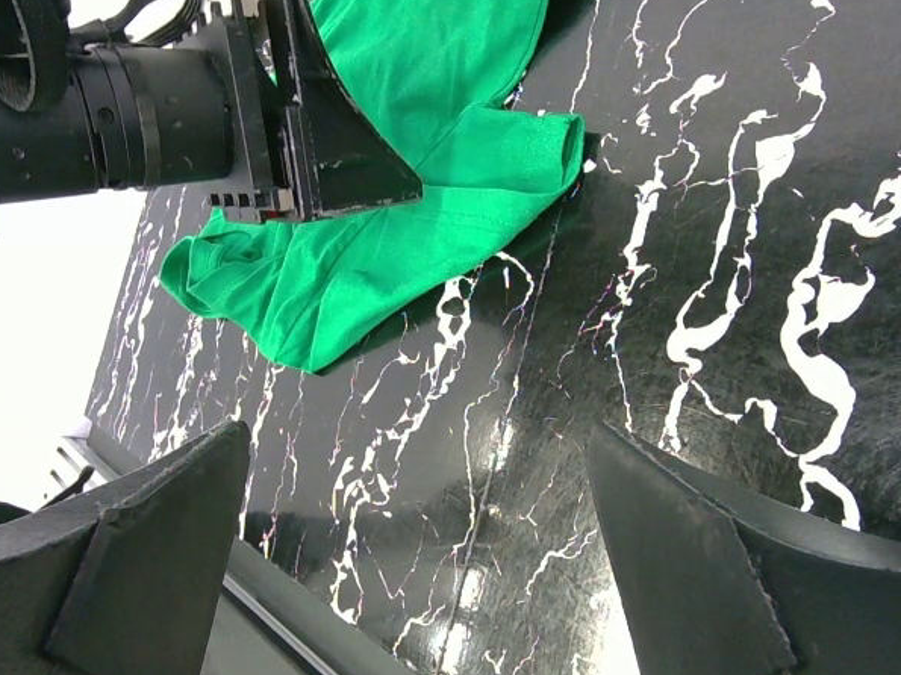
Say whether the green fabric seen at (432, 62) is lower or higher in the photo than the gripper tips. The green fabric seen at (432, 62) is higher in the photo.
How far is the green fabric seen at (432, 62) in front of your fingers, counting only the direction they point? Depth-wise, along the approach, the green fabric seen at (432, 62) lies in front of the fingers by 27.4 centimeters.
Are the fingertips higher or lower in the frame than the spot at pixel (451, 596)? In the frame, the fingertips appear higher than the spot at pixel (451, 596).
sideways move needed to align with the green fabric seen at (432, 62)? Seen from the wrist camera, the green fabric seen at (432, 62) is offset from the fingertips by 0.9 centimeters to the right.
